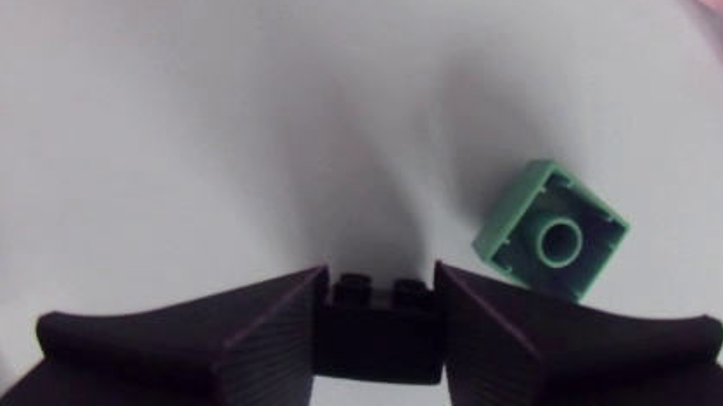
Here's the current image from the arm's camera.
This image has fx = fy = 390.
Input: Range to the surface at (173, 154), in cm? Round it. Answer in JSON.
Output: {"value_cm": 12}
Input: How far does the camera sit from the green brick seen at (554, 232), in cm? Round it. Answer in JSON.
Output: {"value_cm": 10}
Input: Judge whether the surface at (384, 80) lies more than 8.2 centimetres away from the camera. Answer in JSON.
Output: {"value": true}
Input: depth from camera for the black brick seen at (381, 334)
[cm] Round it. Answer in JSON.
Output: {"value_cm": 10}
Input: Checking: how far is the surface at (134, 230) from my camera right now, in cm? Round it. Answer in JSON.
Output: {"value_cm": 13}
Input: As seen in the photo, which lies farther from the camera: the surface at (80, 178) or the surface at (540, 341)? Answer in JSON.
Output: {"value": "surface at (80, 178)"}
